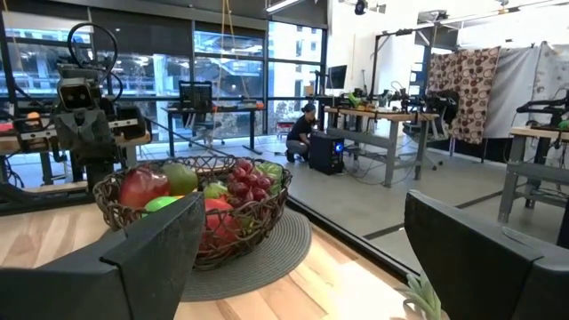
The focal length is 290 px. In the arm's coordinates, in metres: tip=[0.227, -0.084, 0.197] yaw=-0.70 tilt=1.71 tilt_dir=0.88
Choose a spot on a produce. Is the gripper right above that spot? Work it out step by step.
Produce: pixel (145, 186)
Going straight down, the gripper lands: below the image
Error right in the image ~ -0.224 m
Error up in the image ~ 0.332 m
Image right, in the arm's axes = (cos(yaw), sin(yaw)) = (cos(-0.70), sin(-0.70)) = (0.765, -0.644)
Image up, in the arm's axes = (-sin(yaw), cos(yaw)) = (0.644, 0.765)
Move = error right * image right + error up * image up = -0.224 * (0.765, -0.644) + 0.332 * (0.644, 0.765) = (0.042, 0.398) m
New position = tip + move = (0.227, -0.084) + (0.042, 0.398) = (0.269, 0.314) m
Length of the move = sqrt(0.042**2 + 0.398**2) = 0.400 m
Lined up (within 0.02 m)? 0.400 >= 0.02, so no
